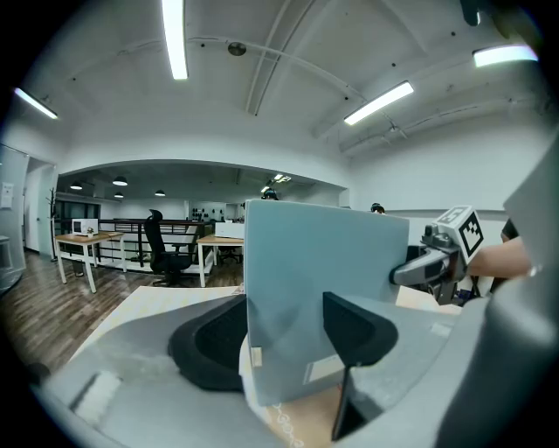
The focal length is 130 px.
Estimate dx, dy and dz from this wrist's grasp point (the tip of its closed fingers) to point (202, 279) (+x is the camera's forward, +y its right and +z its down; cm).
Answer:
(163.5, -124.9, 72.0)

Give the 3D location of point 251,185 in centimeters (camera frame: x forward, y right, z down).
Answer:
(580.0, -147.0, -199.9)

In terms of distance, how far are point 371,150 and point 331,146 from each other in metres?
1.035

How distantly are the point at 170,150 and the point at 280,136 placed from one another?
2.230 meters

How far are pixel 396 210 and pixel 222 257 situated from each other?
4.231 meters

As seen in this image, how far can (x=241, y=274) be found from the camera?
244.5 centimetres

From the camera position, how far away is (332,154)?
3061 millimetres

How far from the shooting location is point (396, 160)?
212.8cm

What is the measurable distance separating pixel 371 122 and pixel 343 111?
703 mm

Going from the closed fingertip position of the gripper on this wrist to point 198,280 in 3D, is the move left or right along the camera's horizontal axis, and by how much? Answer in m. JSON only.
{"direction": "left", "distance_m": 1.464}

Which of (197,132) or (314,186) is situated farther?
(314,186)

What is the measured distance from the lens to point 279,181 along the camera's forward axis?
502.8 cm

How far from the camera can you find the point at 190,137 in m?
1.887

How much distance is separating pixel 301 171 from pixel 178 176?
16.952 ft

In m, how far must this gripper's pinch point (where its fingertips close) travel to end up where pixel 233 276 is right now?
2.568

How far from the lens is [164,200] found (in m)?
5.008

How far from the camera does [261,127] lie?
2371 millimetres

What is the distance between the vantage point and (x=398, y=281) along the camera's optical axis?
0.449 feet

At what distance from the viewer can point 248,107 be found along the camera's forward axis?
6.749ft

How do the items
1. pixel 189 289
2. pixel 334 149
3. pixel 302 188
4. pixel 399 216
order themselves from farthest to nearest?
pixel 302 188, pixel 334 149, pixel 399 216, pixel 189 289

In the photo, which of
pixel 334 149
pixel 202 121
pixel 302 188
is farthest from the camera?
pixel 302 188

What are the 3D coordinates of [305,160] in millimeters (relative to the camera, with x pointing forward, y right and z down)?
(2794, 484, -1552)

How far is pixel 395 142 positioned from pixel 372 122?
2.165 feet

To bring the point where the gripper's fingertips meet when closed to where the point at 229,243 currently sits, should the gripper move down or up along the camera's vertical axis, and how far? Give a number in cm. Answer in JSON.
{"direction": "down", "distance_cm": 16.4}

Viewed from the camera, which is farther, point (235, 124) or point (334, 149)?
point (334, 149)

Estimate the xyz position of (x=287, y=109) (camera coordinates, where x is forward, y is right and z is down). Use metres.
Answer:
(2.220, 0.079, -2.496)
